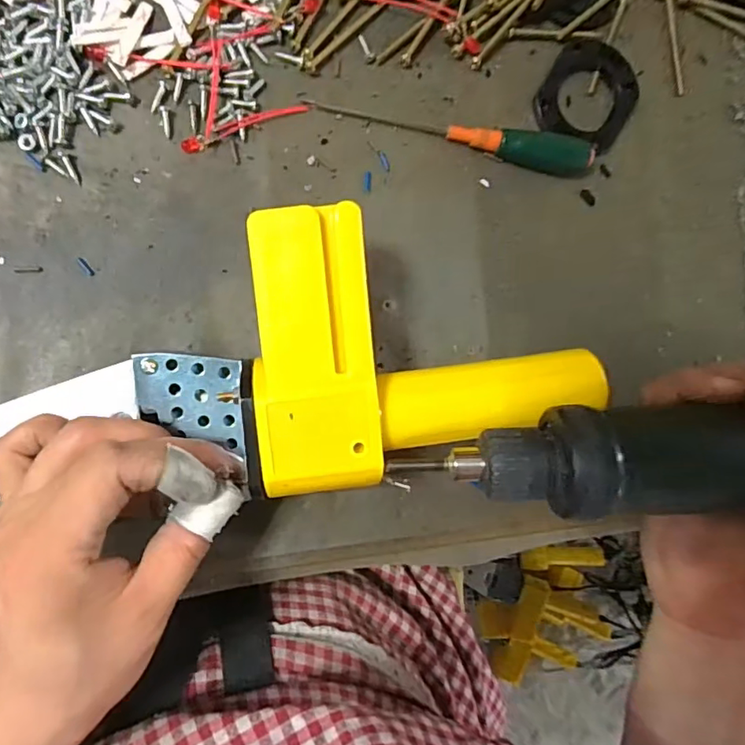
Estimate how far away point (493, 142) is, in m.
0.262
